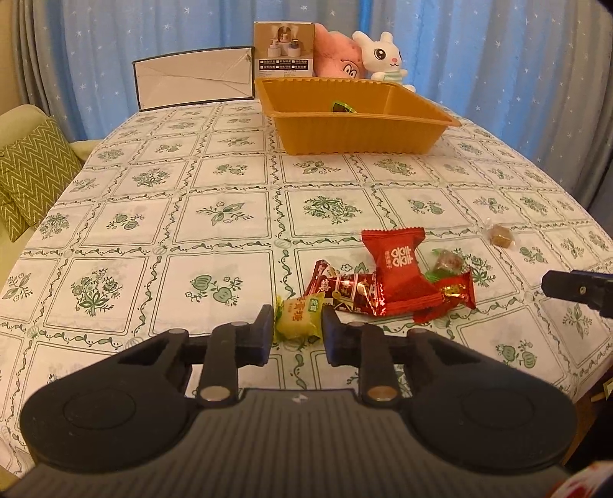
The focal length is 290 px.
Query: Could you figure out which of the point at 515,231 and the point at 127,63 is farther away?
Result: The point at 127,63
Query: How far away from the viewer does the point at 372,268 sit? A rough figure will do.
Result: About 208 mm
Query: Depth ordering question: the point at 249,150 in front of the point at 217,186 relative to the camera? Yes or no?
Result: No
Query: Estimate the distance from the camera to the point at 122,223. A rough figure will do.
Result: About 239 mm
Query: Give me the range from the camera to the point at 431,209. A rough figure will do.
Result: About 271 mm
